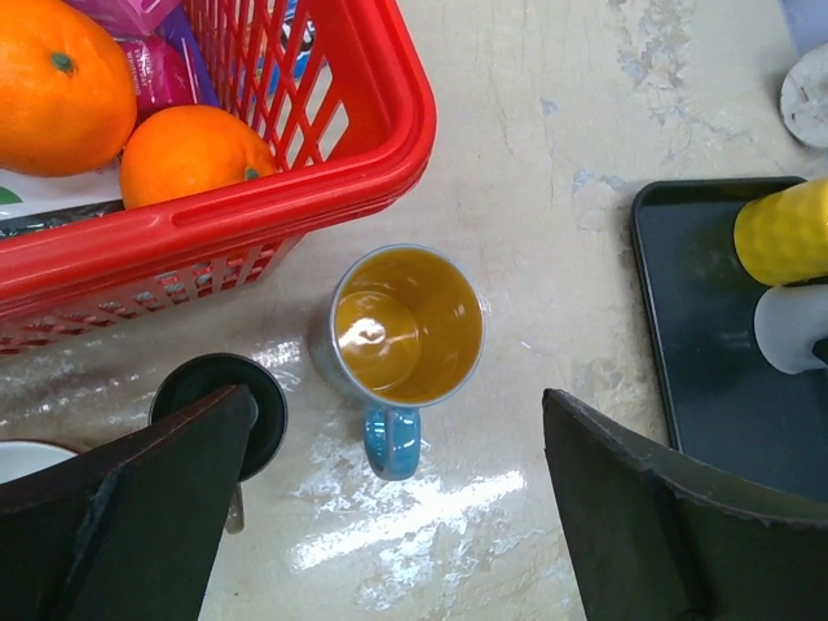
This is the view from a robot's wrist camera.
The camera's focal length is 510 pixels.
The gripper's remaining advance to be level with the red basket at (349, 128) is 3in.
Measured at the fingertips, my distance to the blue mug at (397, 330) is 9in.
